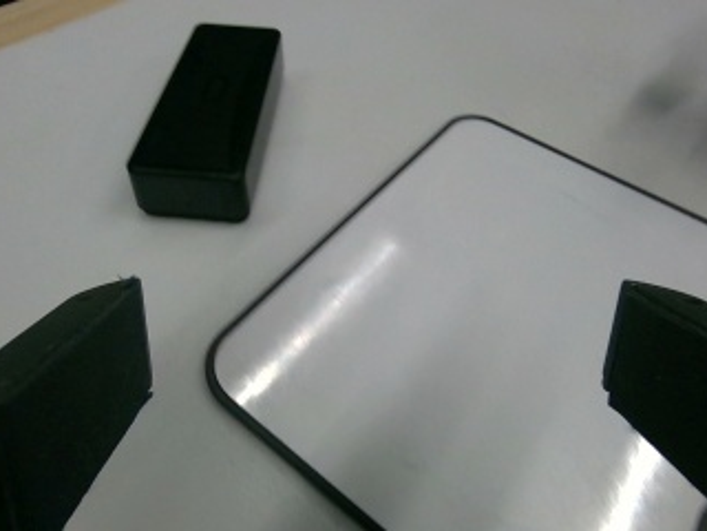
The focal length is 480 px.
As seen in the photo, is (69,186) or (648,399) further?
(69,186)

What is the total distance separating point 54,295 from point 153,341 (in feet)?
0.16

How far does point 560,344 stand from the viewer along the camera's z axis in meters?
0.19

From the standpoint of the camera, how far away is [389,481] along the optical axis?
0.15m

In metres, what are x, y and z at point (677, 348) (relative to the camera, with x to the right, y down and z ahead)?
(0.050, 0.013, 0.076)

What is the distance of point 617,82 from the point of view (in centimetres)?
31.3

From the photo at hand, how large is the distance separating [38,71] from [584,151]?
31.6 centimetres

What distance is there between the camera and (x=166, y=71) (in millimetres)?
282

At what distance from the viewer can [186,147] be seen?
0.20 metres

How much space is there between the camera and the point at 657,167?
0.868 ft

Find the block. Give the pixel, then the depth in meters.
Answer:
(206, 118), 0.213 meters

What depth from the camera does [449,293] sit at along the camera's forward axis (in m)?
0.20

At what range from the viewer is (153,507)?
0.14 meters

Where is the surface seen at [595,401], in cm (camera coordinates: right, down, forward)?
(8.6, 4.9, 17.4)

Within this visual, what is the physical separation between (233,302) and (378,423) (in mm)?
74

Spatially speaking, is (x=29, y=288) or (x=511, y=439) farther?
(x=29, y=288)

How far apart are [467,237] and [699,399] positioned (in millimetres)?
148

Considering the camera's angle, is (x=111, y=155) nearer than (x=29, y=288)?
No
